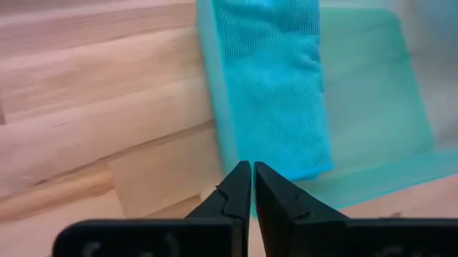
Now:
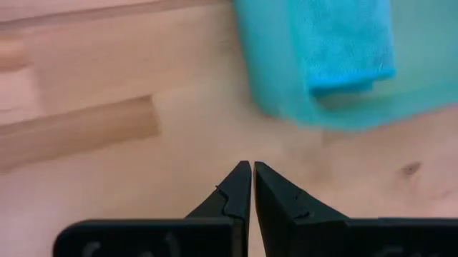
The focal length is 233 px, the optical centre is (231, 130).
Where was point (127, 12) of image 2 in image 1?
[179, 136]
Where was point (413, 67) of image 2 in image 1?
[384, 138]
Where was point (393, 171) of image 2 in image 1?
hidden
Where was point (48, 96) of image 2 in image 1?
[131, 206]
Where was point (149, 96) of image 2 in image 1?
[200, 194]
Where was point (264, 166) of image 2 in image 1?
on the gripper
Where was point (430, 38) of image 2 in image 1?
[392, 114]
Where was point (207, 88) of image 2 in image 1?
hidden
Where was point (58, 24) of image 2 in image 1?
[134, 153]
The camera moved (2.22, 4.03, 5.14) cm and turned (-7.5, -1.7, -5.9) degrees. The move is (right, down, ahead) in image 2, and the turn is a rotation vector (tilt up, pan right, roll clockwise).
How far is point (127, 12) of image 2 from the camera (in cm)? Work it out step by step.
Match in image 1: (179, 136)
Lens distortion: small
Without the rotation = (179, 136) rotated by (7.5, 1.7, 5.9) degrees = (187, 100)
Parallax in y = 100 - 12 = 88 px
Pixels from centre = 100 - 130 = -30 px
Depth = (focal length · move down - pixels from centre · move ahead) / parallax = (233 · 4.03 - (-30) · 5.14) / 88 = (938.99 - (-154.2)) / 88 = 1093.19 / 88 = 12.4 cm
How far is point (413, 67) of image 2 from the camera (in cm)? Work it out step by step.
Match in image 1: (384, 138)
Lens distortion: small
Without the rotation = (384, 138) rotated by (7.5, 1.7, 5.9) degrees = (394, 124)
Parallax in y = 124 - 67 = 57 px
Pixels from centre = 124 - 130 = -6 px
Depth = (focal length · move down - pixels from centre · move ahead) / parallax = (233 · 4.03 - (-6) · 5.14) / 57 = (938.99 - (-30.84)) / 57 = 969.83 / 57 = 17.0 cm
